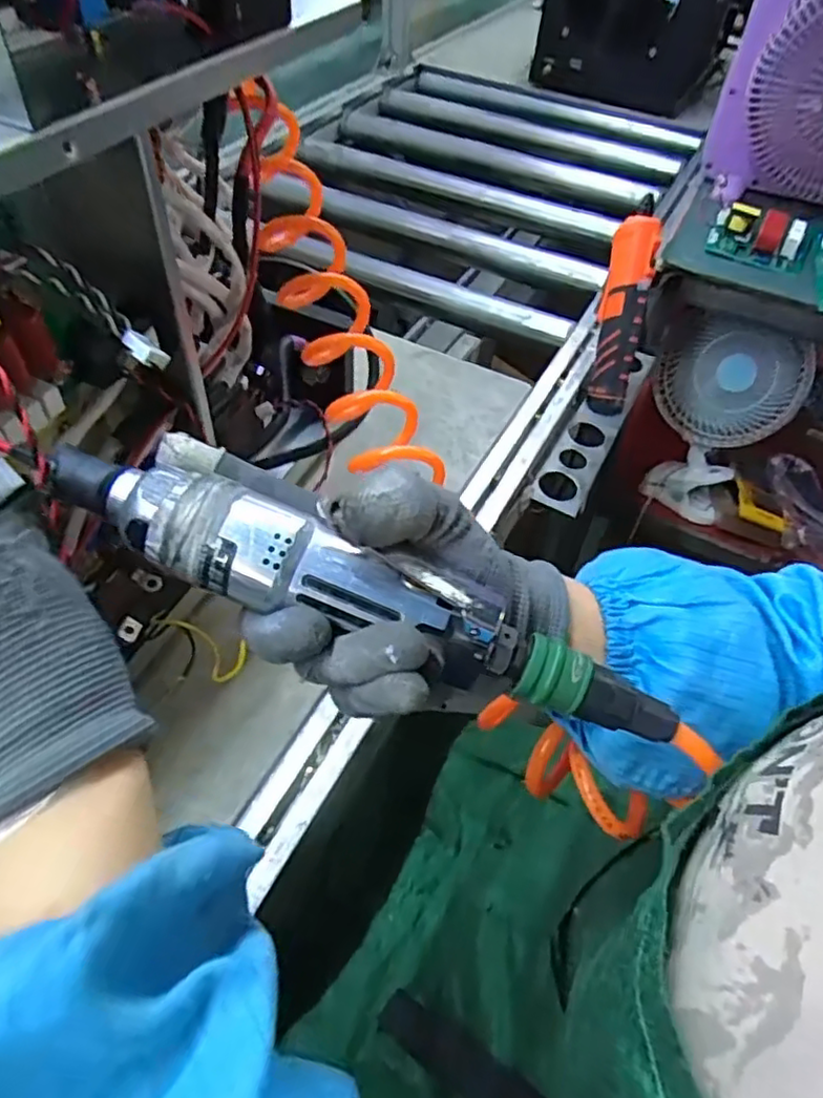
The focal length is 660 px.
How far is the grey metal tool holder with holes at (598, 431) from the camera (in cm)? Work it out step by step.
Edge pixels: (639, 353), (563, 515)
True size across the view ≈ 19.0 cm
Size in the image = sqrt((639 - 563)^2 + (515 - 353)^2) = 179 px
Distance = focal length * true size / size in the image = 660 * 19.0 / 179 = 70.1 cm
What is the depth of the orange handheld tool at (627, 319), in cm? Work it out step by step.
Edge pixels: (647, 196), (598, 414)
True size across the view ≈ 23.8 cm
Size in the image = sqrt((647 - 598)^2 + (414 - 196)^2) = 223 px
Distance = focal length * true size / size in the image = 660 * 23.8 / 223 = 70.4 cm
